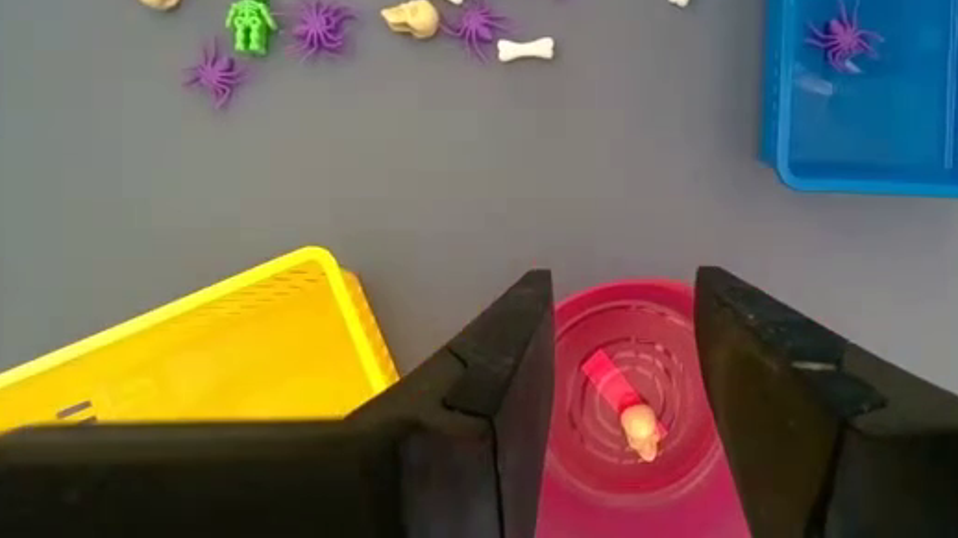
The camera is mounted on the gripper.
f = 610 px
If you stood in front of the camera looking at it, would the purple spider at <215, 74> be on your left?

no

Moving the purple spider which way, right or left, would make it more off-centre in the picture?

left

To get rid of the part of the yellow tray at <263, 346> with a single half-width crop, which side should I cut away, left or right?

left

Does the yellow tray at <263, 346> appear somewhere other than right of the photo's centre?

yes

